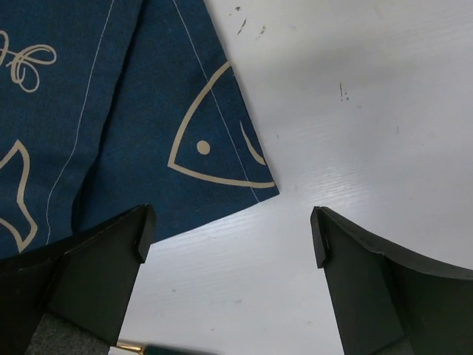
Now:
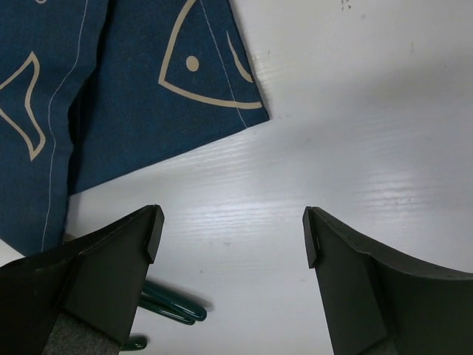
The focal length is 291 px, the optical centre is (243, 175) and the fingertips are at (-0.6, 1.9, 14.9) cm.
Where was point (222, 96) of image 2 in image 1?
[235, 176]
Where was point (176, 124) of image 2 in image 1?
[189, 204]
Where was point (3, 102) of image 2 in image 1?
out of view
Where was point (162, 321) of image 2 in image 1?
out of view
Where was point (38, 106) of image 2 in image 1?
[34, 201]
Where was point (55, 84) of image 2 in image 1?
[52, 176]
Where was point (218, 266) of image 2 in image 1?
[228, 322]
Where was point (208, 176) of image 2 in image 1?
[219, 246]
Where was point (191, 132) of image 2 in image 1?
[205, 211]
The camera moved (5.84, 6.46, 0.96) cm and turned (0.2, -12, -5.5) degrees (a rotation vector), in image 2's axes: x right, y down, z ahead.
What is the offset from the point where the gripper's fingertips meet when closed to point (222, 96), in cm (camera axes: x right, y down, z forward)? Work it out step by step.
In image 1: (235, 176)
Lens distortion: small
Without the rotation = (235, 176) rotated by (-0.2, 12, 5.5) degrees = (296, 179)
Disparity in y = 179 − 96 = 83 px
Pixels from centre = 179 − 175 = 4 px
Depth = (focal length × move down − pixels from centre × move ahead) / disparity = (291 × 6.46 − 4 × 0.96) / 83 = (1879.86 − 3.84) / 83 = 1876.02 / 83 = 22.6 cm
Right of the camera = (x − centre x) × depth / focal length = (222 − 243) × 22.6 / 291 = -1.6 cm
Down from the camera = (y − centre y) × depth / focal length = (96 − 175) × 22.6 / 291 = -6.1 cm
Offset = (right, down, depth) − fingertips = (-1.6, -6.1, 22.6) − (-0.6, 1.9, 14.9) = (-1.0, -8.0, 7.7) cm
Would the fingertips close on that exact spot? no
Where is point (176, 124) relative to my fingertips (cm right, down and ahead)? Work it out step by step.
In image 1: (189, 204)
Lens distortion: small
Without the rotation = (189, 204) rotated by (-0.2, 12, 5.5) degrees = (248, 202)
Disparity in y = 202 − 124 = 78 px
Pixels from centre = 202 − 175 = 27 px
Depth = (focal length × move down − pixels from centre × move ahead) / disparity = (291 × 6.46 − 27 × 0.96) / 78 = (1879.86 − 25.92) / 78 = 1853.94 / 78 = 23.8 cm
Right of the camera = (x − centre x) × depth / focal length = (176 − 243) × 23.8 / 291 = -5.5 cm
Down from the camera = (y − centre y) × depth / focal length = (124 − 175) × 23.8 / 291 = -4.2 cm
Offset = (right, down, depth) − fingertips = (-5.5, -4.2, 23.8) − (-0.6, 1.9, 14.9) = (-4.9, -6.1, 8.9) cm
Would the fingertips close on that exact spot? no
